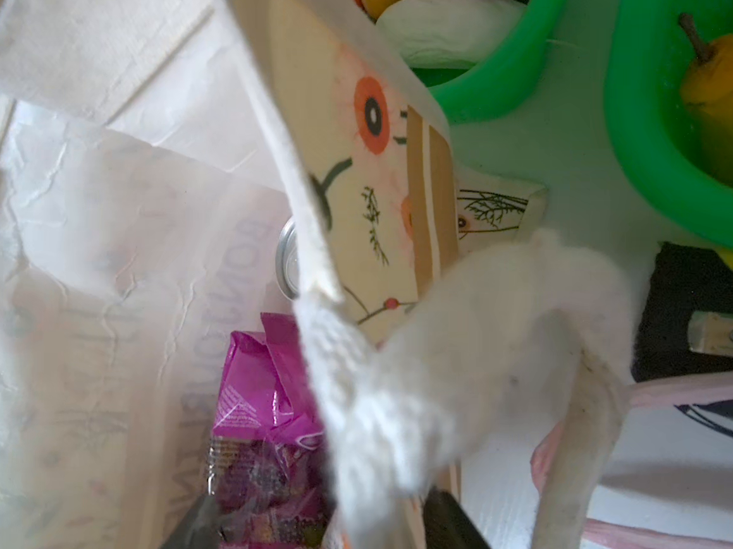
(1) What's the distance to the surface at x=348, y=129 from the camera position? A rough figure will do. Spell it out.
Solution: Four inches
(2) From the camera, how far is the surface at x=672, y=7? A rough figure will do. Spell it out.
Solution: Seven inches
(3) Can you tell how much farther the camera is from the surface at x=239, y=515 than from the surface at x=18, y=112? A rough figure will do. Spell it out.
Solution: Three inches
